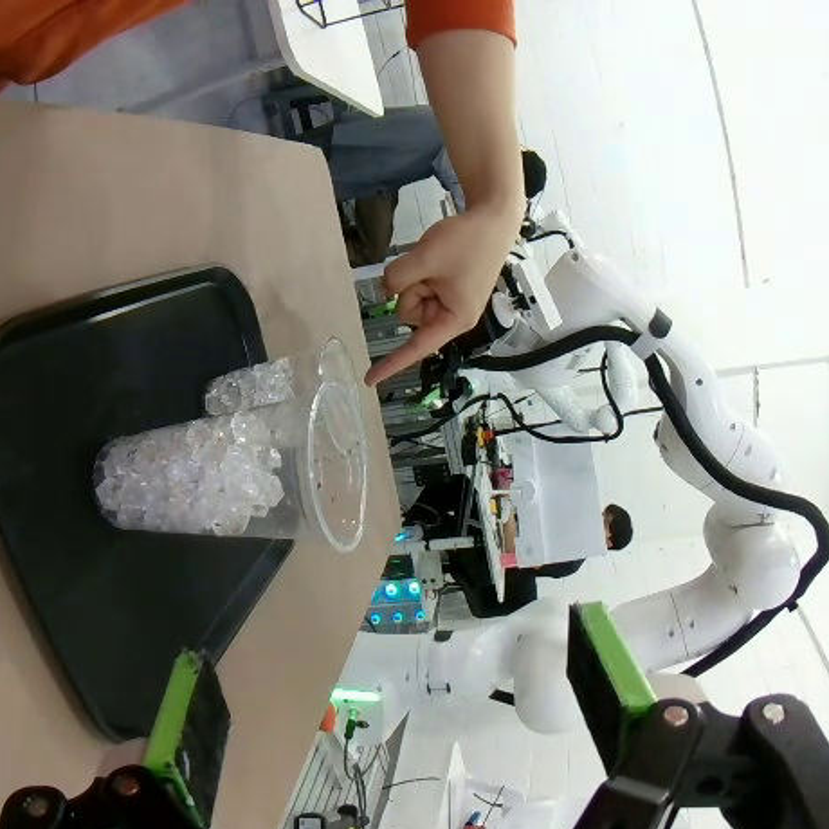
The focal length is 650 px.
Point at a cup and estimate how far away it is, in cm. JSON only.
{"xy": [276, 469], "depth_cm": 32.0}
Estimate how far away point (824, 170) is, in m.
3.08
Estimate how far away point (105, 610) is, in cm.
36.5
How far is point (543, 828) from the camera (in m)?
1.03
